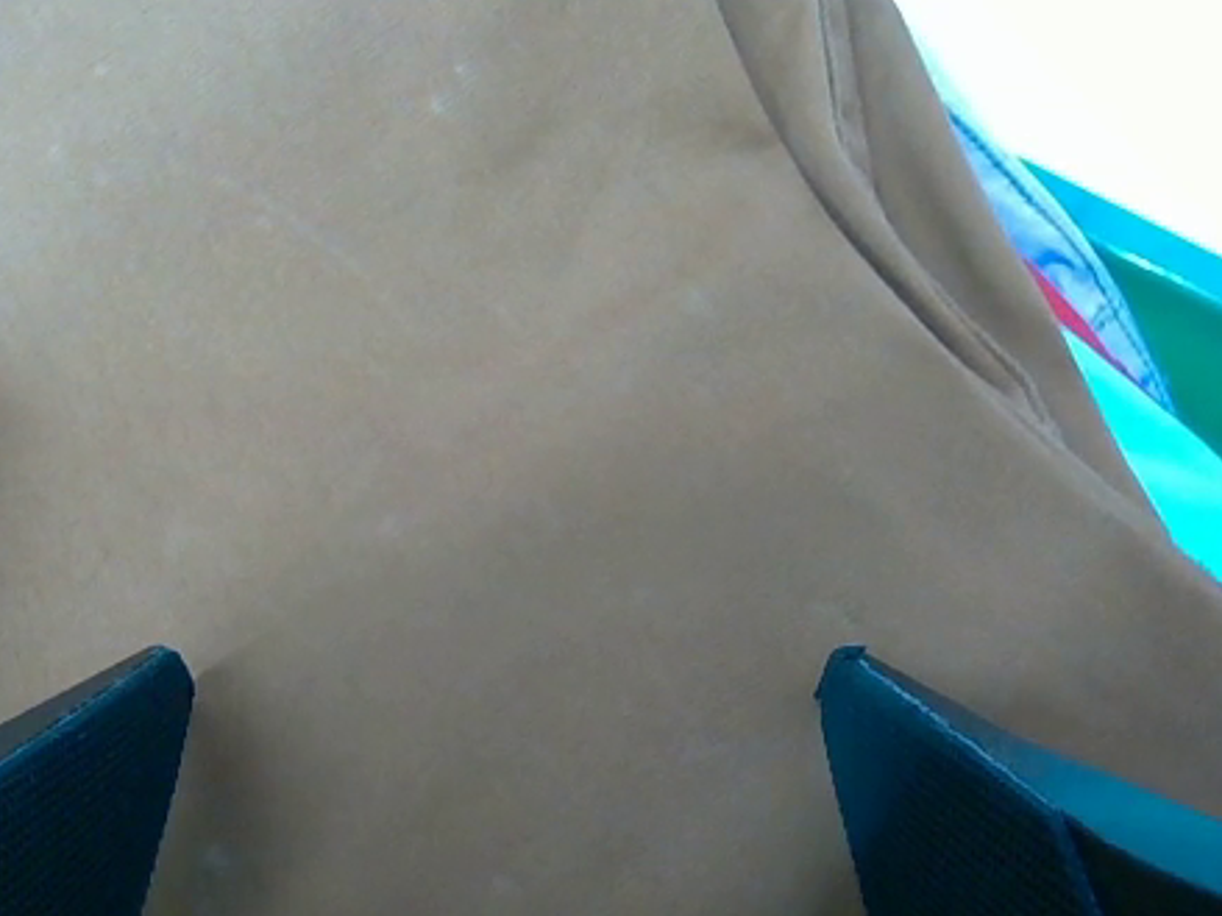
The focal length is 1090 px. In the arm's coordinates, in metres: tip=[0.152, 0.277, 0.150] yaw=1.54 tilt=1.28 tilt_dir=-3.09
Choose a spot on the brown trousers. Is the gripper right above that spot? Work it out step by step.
Brown trousers: at (449, 288)
Where the gripper would land: (514, 675)
Offset right in the image ≈ -0.011 m
Offset up in the image ≈ 0.067 m
Image right, in the arm's axes = (cos(yaw), sin(yaw)) = (cos(1.54), sin(1.54)) = (0.031, 1.000)
Image up, in the arm's axes = (-sin(yaw), cos(yaw)) = (-1.000, 0.031)
Move = offset right * image right + offset up * image up = -0.011 * (0.031, 1.000) + 0.067 * (-1.000, 0.031) = (-0.067, -0.009) m
Goal = tip + move = (0.152, 0.277) + (-0.067, -0.009) = (0.085, 0.268) m
Distance to move = sqrt((-0.067)^2 + (-0.009)^2) = 0.068 m
Lined up (within 0.02 m)? 0.068 >= 0.02, so no
